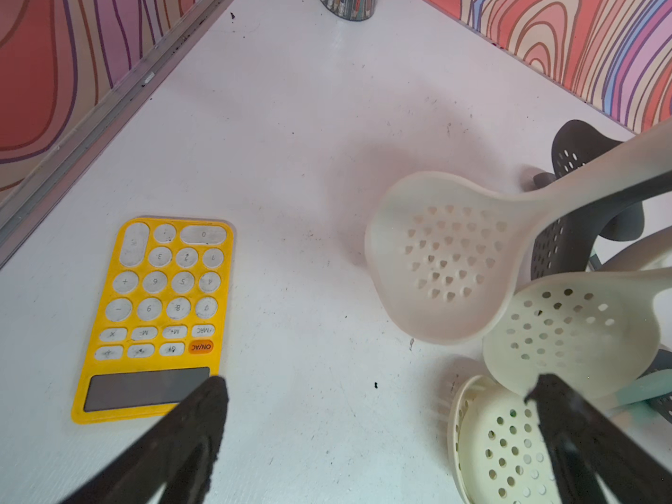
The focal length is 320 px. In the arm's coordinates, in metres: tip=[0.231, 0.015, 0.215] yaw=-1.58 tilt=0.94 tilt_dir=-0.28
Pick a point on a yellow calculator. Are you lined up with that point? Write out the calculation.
Yellow calculator: pixel (160, 314)
Going straight down, the gripper lands at: (297, 376)
Gap right in the picture ≈ -0.108 m
Gap up in the picture ≈ 0.041 m
Picture right, in the arm's axes = (cos(yaw), sin(yaw)) = (cos(-1.58), sin(-1.58)) = (-0.009, -1.000)
Picture up, in the arm's axes = (-sin(yaw), cos(yaw)) = (1.000, -0.009)
Move = gap right × picture right + gap up × picture up = -0.108 × (-0.009, -1.000) + 0.041 × (1.000, -0.009) = (0.042, 0.108) m
Target = tip + move = (0.231, 0.015) + (0.042, 0.108) = (0.273, 0.123) m
Length of the move = √(0.042² + 0.108²) = 0.116 m
Lined up (within 0.02 m)? 0.116 ≥ 0.02, so no
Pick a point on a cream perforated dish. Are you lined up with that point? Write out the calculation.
Cream perforated dish: pixel (498, 442)
Going straight down, the gripper lands at: (297, 376)
Gap right in the picture ≈ 0.156 m
Gap up in the picture ≈ -0.046 m
Picture right, in the arm's axes = (cos(yaw), sin(yaw)) = (cos(-1.58), sin(-1.58)) = (-0.009, -1.000)
Picture up, in the arm's axes = (-sin(yaw), cos(yaw)) = (1.000, -0.009)
Move = gap right × picture right + gap up × picture up = 0.156 × (-0.009, -1.000) + (-0.046) × (1.000, -0.009) = (-0.047, -0.156) m
Target = tip + move = (0.231, 0.015) + (-0.047, -0.156) = (0.184, -0.141) m
Length of the move = √((-0.047)² + (-0.156)²) = 0.163 m
Lined up (within 0.02 m)? 0.163 ≥ 0.02, so no
